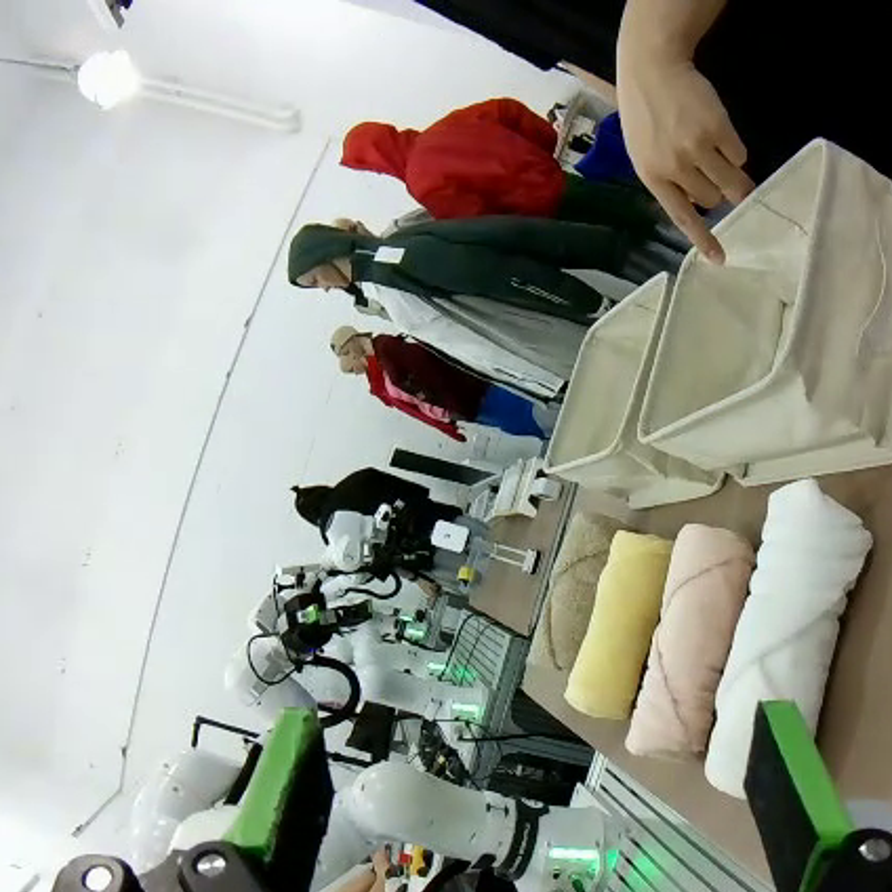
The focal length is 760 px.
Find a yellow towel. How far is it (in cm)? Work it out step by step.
Location: (606, 672)
Endpoints: (593, 716), (649, 535)
Apparent size = √((649 − 593)² + (716 − 535)²) = 189 px
True size ≈ 20.9 cm
Depth = focal length × true size ÷ apparent size = 760 × 20.9 ÷ 189 = 84.0 cm
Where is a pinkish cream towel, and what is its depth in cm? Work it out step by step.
Location: (710, 562)
Endpoints: (663, 756), (721, 528)
Apparent size = √((721 − 663)² + (756 − 528)²) = 235 px
True size ≈ 20.9 cm
Depth = focal length × true size ÷ apparent size = 760 × 20.9 ÷ 235 = 67.6 cm
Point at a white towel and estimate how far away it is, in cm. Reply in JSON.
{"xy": [813, 552], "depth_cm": 50.9}
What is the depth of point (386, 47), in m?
3.817
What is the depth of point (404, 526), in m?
2.246
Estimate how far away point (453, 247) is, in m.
2.059
